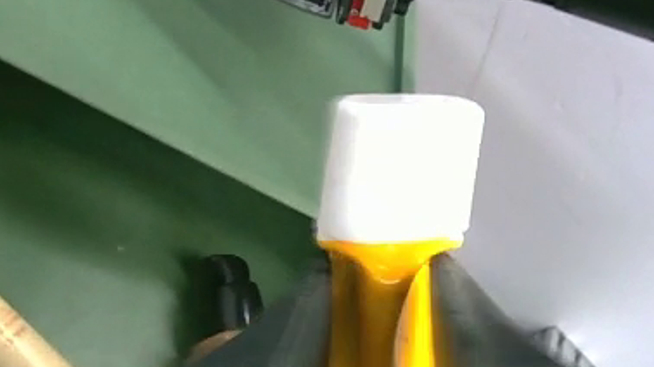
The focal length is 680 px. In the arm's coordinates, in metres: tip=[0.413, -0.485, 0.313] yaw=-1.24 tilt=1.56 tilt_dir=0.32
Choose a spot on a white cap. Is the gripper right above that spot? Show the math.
White cap: pixel (403, 151)
Spot straight below the gripper: (379, 273)
Gap right in the picture ≈ -0.013 m, ignoring height (the point only appears right of the landing spot because of the viewpoint)
Gap up in the picture ≈ 0.013 m
Picture right, in the arm's axes = (cos(yaw), sin(yaw)) = (cos(-1.24), sin(-1.24)) = (0.325, -0.946)
Picture up, in the arm's axes = (-sin(yaw), cos(yaw)) = (0.946, 0.325)
Move = gap right · picture right + gap up · picture up = -0.013 · (0.325, -0.946) + 0.013 · (0.946, 0.325) = (0.008, 0.017) m
New position = tip + move = (0.413, -0.485) + (0.008, 0.017) = (0.421, -0.468) m
Length of the move = √(0.008² + 0.017²) = 0.019 m
Lined up (within 0.02 m)? 0.019 < 0.02, so yes
